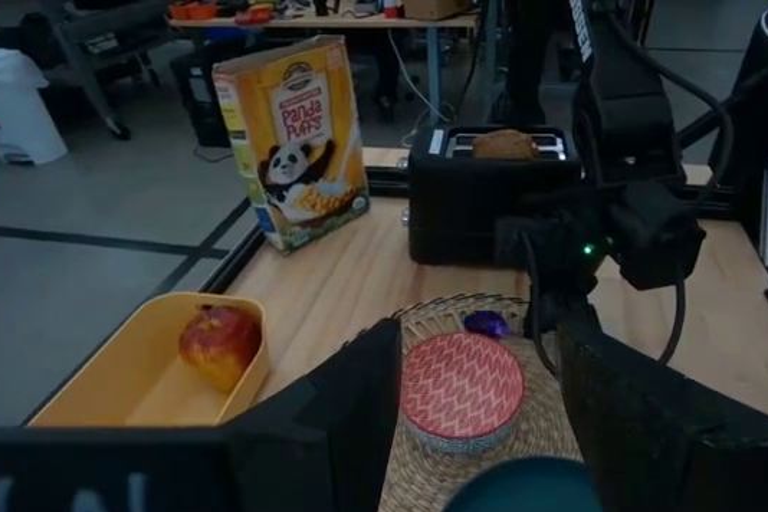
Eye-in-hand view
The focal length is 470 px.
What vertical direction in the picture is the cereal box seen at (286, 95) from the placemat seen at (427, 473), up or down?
up
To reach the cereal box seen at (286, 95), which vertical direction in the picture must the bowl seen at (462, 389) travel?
up
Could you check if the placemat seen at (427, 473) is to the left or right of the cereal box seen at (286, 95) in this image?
right
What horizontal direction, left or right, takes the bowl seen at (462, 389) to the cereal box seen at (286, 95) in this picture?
left
